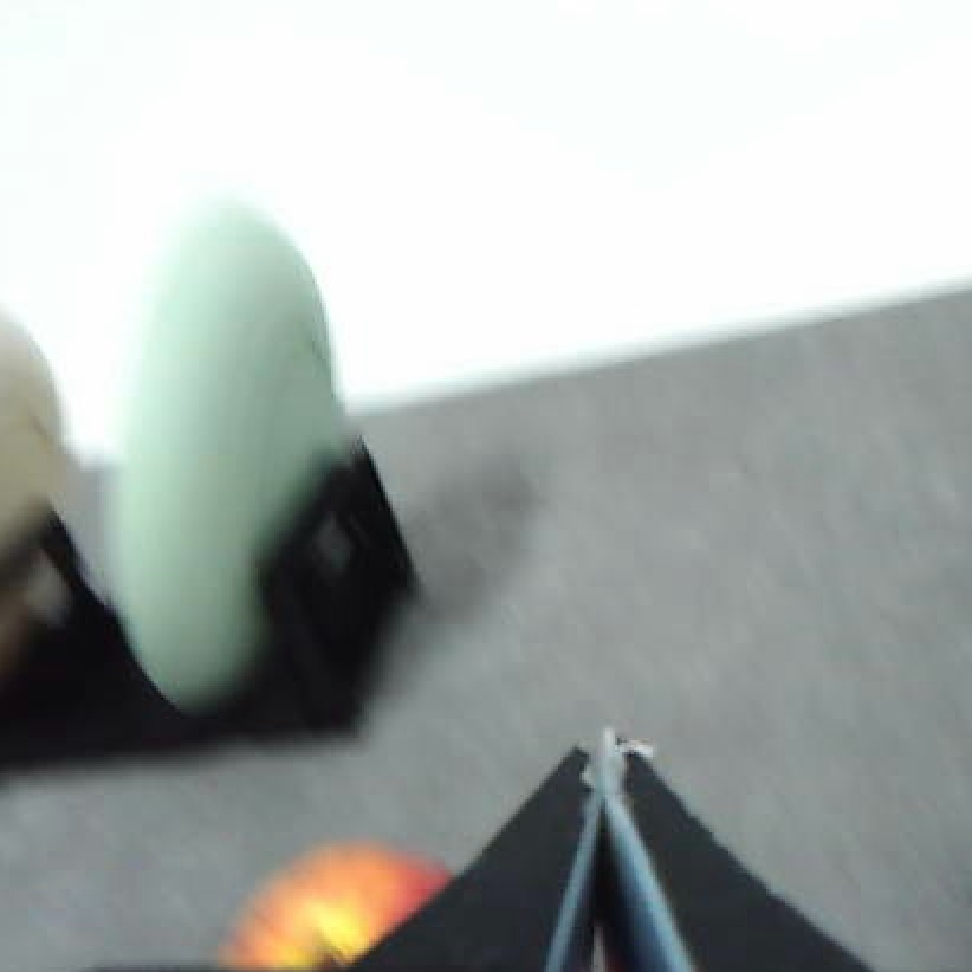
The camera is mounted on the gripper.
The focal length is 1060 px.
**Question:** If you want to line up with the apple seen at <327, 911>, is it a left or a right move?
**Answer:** left

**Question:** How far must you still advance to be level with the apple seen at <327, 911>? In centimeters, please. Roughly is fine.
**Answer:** 11

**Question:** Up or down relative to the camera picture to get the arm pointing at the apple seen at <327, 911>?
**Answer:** down

